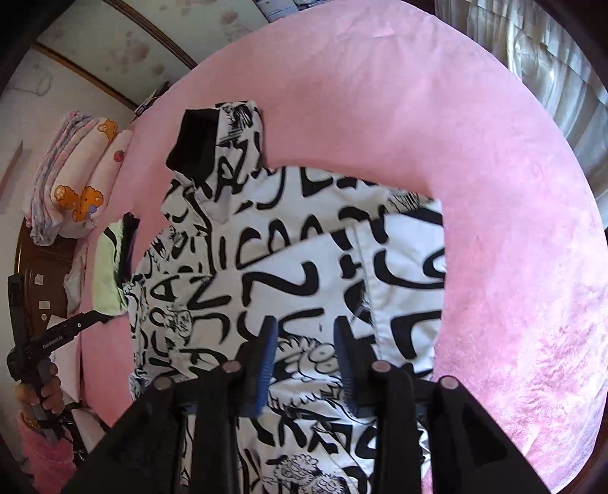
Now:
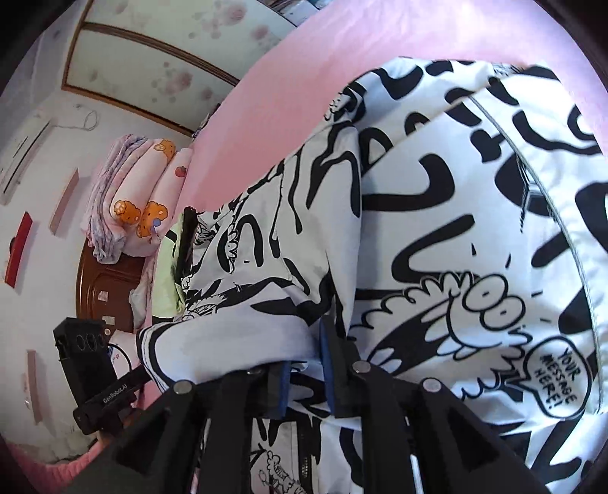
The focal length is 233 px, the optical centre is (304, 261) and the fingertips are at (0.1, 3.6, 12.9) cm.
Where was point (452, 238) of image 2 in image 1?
[310, 318]
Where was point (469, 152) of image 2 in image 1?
[335, 268]
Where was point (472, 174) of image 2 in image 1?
[332, 284]
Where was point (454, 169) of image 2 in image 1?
[321, 277]
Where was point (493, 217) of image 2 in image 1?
[336, 314]
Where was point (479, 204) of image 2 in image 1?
[329, 303]
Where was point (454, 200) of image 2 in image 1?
[315, 297]
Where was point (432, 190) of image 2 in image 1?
[305, 286]
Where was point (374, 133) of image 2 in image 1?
[279, 226]
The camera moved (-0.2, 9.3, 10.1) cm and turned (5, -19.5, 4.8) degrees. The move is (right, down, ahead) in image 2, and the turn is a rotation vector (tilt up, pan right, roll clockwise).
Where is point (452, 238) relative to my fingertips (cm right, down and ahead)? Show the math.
Match in image 1: (310, 318)
Lens distortion: large, but it has little effect on this depth
Corrected for the turn = (310, 318) rotated by (-5, 19.5, -4.8) degrees = (401, 341)
Disparity in y = 341 - 238 = 103 px
Pixels from centre = 341 - 261 = 80 px
Depth = (focal length * move down - pixels from centre * move ahead) / disparity = (233 * 9.3 - 80 * 10.1) / 103 = (2166.9 - 808) / 103 = 1358.9 / 103 = 13.2 cm
Right of the camera ≈ 9.9 cm
Down from the camera ≈ -1.5 cm
From the fingertips = (right, down, depth) - fingertips = (9.9, -1.5, 13.2) - (0.1, 3.6, 12.9) = (9.8, -5.1, 0.3) cm
Between the fingers? no
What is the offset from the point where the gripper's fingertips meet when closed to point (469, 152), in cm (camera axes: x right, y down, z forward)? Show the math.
Match in image 1: (335, 268)
Lens distortion: too large to triangulate
Estimated depth ≈ 12.5 cm
Right of the camera ≈ 12.2 cm
Down from the camera ≈ -8.1 cm
From the fingertips = (right, down, depth) - fingertips = (12.2, -8.1, 12.5) - (0.1, 3.6, 12.9) = (12.1, -11.7, -0.4) cm
Between the fingers? no
